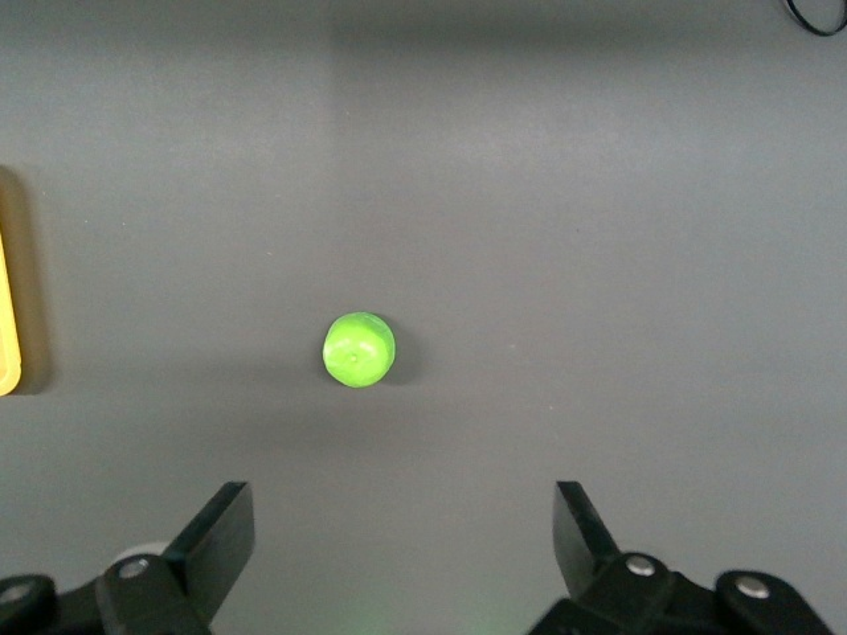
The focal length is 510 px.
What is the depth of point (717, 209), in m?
0.544
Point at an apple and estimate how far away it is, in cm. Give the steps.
Pixel: (359, 349)
Opposite edges: (359, 312), (359, 388)
Size in pixels = 388 - 312 = 76 px
Real size ≈ 8.0 cm
Depth = focal length × real size / size in pixels = 510 × 8.0 / 76 = 53.7 cm
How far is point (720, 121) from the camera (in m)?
0.527
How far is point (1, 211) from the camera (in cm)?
56.7
